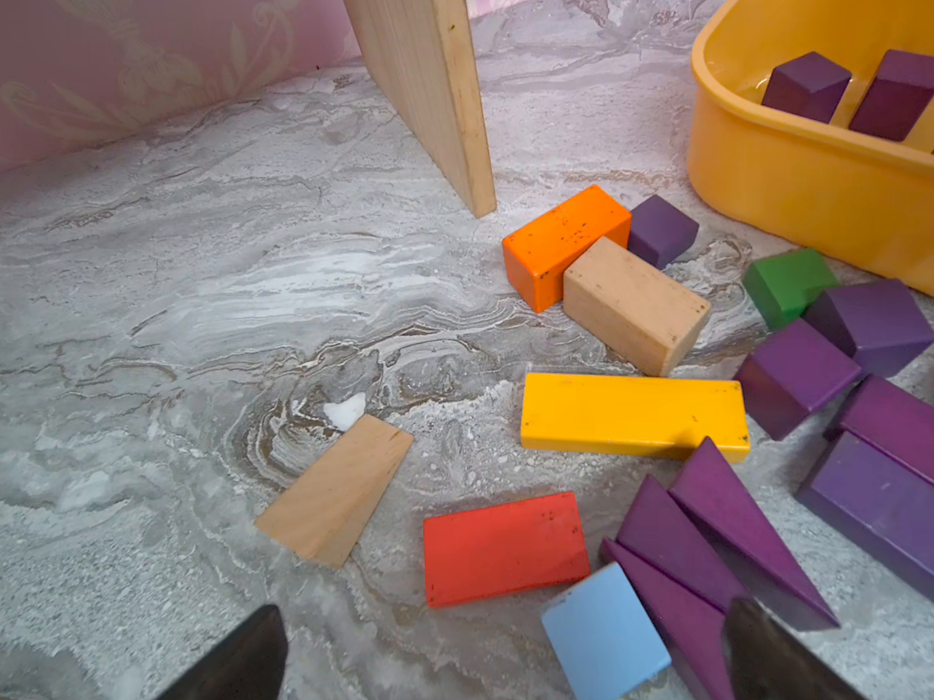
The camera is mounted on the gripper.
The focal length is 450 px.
Is the yellow block at 631,415 small enough across to fit a 2.1cm opening? Format: JSON
Answer:
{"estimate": false}
how long is the yellow block at 631,415
In centimeters, please. Format: JSON
Answer:
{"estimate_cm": 9.0}
How long is the red block at 494,550 in actual size in centimeters? Format: JSON
Answer:
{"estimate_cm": 5.9}
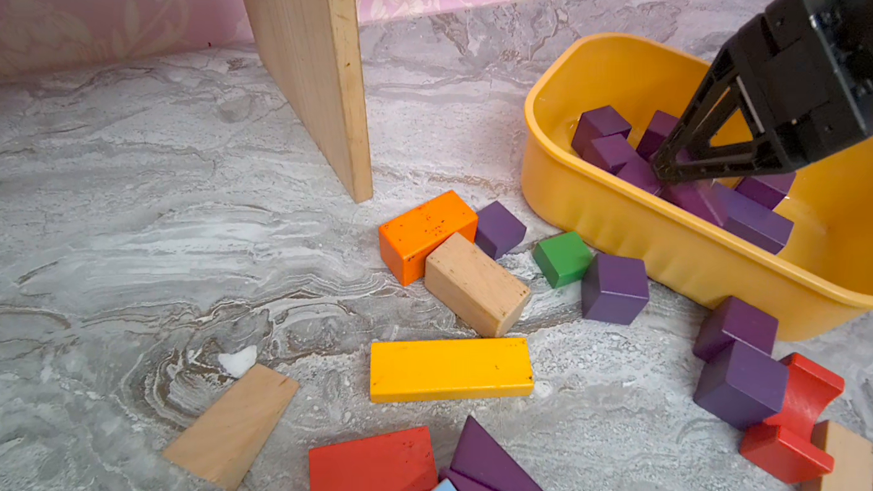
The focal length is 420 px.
Is the green block at 563,256 small enough across to fit a 6cm opening? Format: JSON
Answer:
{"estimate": true}
